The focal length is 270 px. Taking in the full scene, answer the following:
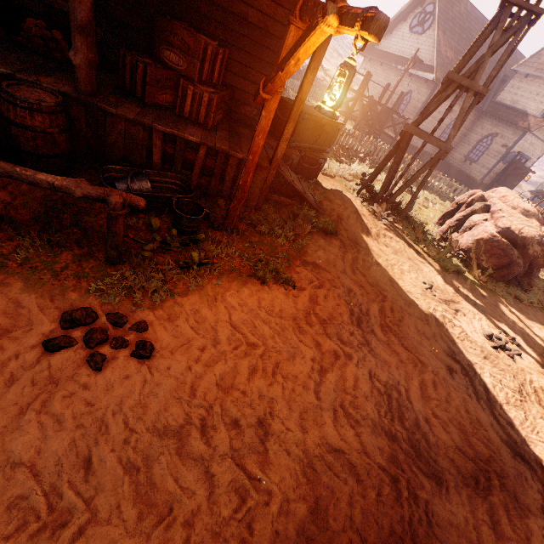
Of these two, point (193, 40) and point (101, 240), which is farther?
point (193, 40)

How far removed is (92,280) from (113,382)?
1257 millimetres

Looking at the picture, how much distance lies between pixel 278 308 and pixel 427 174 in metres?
6.96

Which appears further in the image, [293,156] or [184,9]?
[293,156]

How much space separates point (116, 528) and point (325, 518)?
159 cm

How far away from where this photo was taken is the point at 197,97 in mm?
4762

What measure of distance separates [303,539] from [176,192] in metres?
4.86

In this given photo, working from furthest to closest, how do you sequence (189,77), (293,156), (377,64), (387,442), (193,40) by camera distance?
1. (377,64)
2. (293,156)
3. (189,77)
4. (193,40)
5. (387,442)

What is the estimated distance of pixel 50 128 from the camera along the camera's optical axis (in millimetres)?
3619

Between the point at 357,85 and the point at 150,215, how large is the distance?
29.7 meters

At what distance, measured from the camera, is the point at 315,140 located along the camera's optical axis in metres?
7.59

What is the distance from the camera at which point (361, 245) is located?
6.40m

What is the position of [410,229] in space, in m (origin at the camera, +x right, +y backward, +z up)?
(4.37, -8.56, 1.32)

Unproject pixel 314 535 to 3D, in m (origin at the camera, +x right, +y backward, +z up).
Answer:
(0.33, -2.16, -2.09)

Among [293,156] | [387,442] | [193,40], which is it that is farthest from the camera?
[293,156]

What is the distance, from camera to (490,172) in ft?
69.6

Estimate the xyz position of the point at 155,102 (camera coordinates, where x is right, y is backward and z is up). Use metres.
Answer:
(-2.06, -4.83, 3.01)

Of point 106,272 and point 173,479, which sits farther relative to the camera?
point 106,272

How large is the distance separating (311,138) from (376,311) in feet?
16.9

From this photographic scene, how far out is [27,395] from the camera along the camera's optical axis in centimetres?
211

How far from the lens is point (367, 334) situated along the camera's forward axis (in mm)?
4184

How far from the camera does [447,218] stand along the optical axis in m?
10.1

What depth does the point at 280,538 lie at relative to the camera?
80.8 inches
